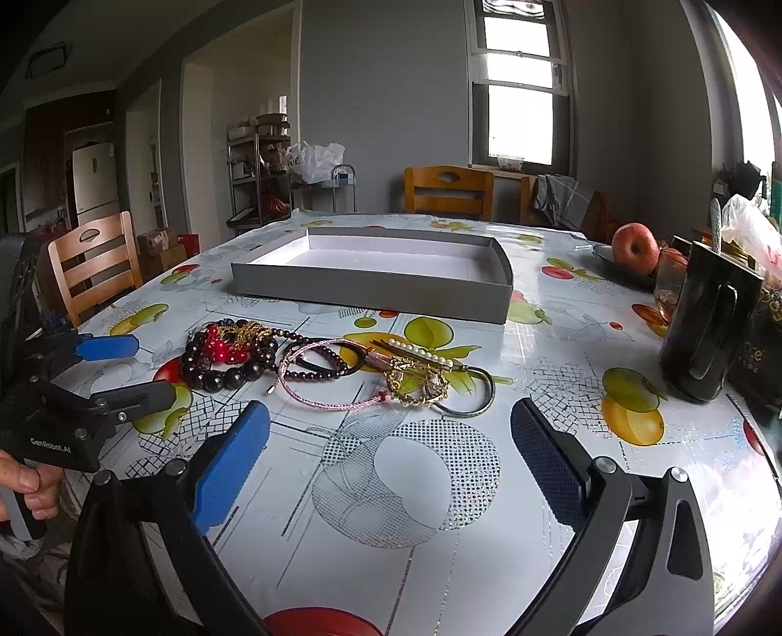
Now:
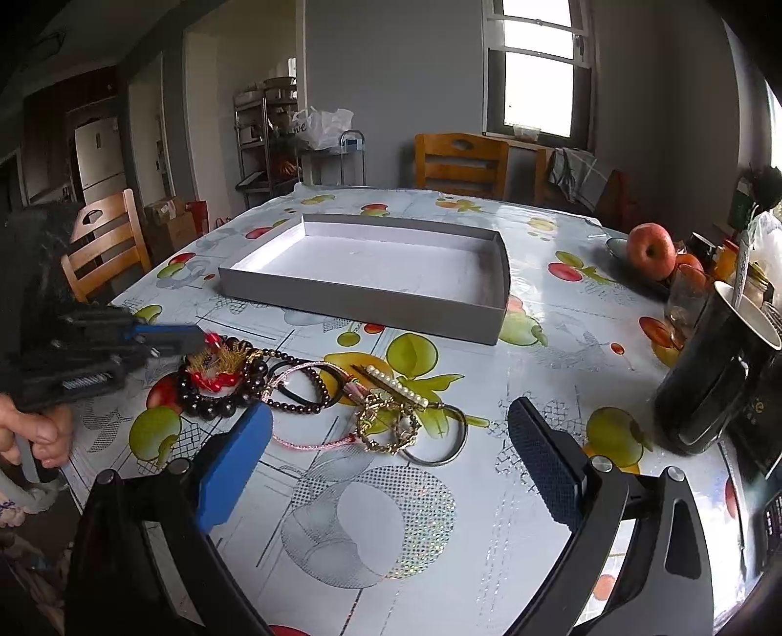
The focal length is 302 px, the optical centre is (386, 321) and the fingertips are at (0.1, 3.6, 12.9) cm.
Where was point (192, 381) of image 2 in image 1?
[205, 358]
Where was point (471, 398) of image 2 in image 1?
[492, 363]
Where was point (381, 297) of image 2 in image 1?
[396, 280]
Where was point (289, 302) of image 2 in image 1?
[302, 295]
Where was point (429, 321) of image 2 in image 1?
[442, 303]
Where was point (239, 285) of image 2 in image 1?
[252, 280]
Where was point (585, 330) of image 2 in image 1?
[584, 313]
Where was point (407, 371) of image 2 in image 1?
[427, 344]
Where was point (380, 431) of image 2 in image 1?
[410, 389]
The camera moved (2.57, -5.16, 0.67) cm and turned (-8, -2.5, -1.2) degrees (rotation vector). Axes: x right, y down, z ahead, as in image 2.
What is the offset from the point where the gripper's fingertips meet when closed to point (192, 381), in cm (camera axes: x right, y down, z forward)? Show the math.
In image 1: (205, 358)
Lens distortion: too large to triangulate
Depth ≈ 20.0 cm
Right of the camera ≈ -15.4 cm
Down from the camera ≈ 4.8 cm
Offset = (right, down, depth) − fingertips = (-15.4, 4.8, 20.0) − (0.1, 3.6, 12.9) = (-15.5, 1.2, 7.1) cm
Between the fingers? no
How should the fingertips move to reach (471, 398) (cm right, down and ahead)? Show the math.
In image 1: (492, 363)
Lens distortion: small
Corrected for the turn = (492, 363) rotated by (8, 2.5, 1.2) degrees = (505, 323)
Parallax in y = 323 − 398 = -75 px
Pixels from centre = 323 − 321 = 2 px
Depth = (focal length × move down − pixels from centre × move ahead) / parallax = (302 × (-5.16) − 2 × 0.67) / (-75) = (-1558.32 − 1.34) / (-75) = -1559.66 / (-75) = 20.8 cm
Right of the camera ≈ 6.2 cm
Down from the camera ≈ 5.6 cm
Offset = (right, down, depth) − fingertips = (6.2, 5.6, 20.8) − (0.1, 3.6, 12.9) = (6.1, 2.0, 7.9) cm
Between the fingers? no
